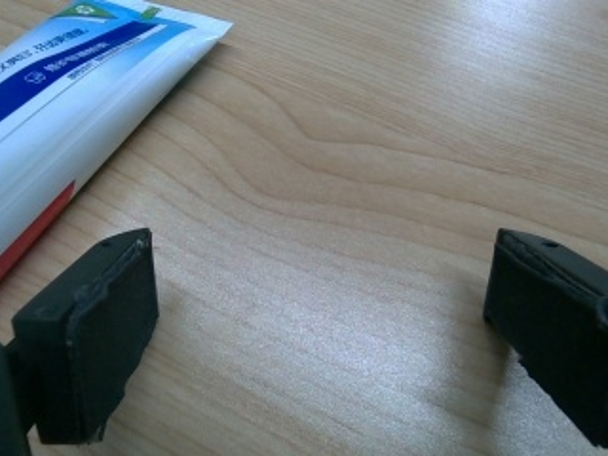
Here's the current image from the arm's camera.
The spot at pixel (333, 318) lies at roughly ten centimetres from the camera.
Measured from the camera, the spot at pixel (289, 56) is fifteen centimetres away.
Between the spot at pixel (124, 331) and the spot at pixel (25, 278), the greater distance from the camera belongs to the spot at pixel (25, 278).
